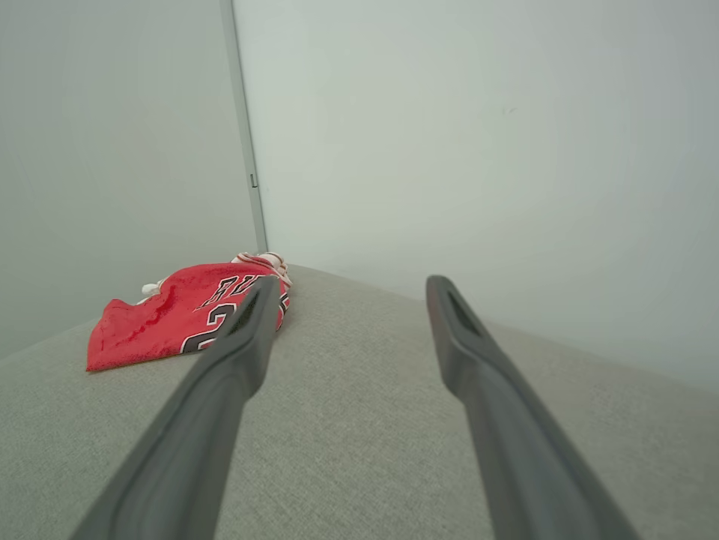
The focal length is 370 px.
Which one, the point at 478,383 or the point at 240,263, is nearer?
the point at 478,383

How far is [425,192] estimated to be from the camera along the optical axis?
66.2 cm

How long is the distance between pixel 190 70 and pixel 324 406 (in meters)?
0.785

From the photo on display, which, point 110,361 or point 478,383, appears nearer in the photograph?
point 478,383

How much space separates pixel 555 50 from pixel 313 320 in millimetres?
472

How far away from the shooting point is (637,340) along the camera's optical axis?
0.517 meters

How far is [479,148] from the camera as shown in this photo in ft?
1.892

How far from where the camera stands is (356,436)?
11.10 inches

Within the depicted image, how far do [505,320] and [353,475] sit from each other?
462 mm

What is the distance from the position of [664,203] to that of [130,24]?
3.023 ft

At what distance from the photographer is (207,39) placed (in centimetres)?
77.4

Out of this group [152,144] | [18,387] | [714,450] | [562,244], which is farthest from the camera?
[152,144]

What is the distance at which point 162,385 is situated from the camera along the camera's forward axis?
345 mm

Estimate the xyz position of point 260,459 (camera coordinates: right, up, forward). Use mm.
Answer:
(-73, -140, 267)

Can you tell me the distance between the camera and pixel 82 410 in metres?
0.322

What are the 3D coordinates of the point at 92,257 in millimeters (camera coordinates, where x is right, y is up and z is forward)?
(-532, 25, 702)

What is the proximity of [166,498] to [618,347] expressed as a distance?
0.635 m

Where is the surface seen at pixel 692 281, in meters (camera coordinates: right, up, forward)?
(0.421, -0.015, 0.457)

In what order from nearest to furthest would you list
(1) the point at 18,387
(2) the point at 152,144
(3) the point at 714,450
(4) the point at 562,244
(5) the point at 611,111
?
(3) the point at 714,450, (1) the point at 18,387, (5) the point at 611,111, (4) the point at 562,244, (2) the point at 152,144

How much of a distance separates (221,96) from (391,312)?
68.3cm

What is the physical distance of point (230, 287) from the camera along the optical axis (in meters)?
0.465

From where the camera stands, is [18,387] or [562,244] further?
[562,244]

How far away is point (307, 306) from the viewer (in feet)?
1.594
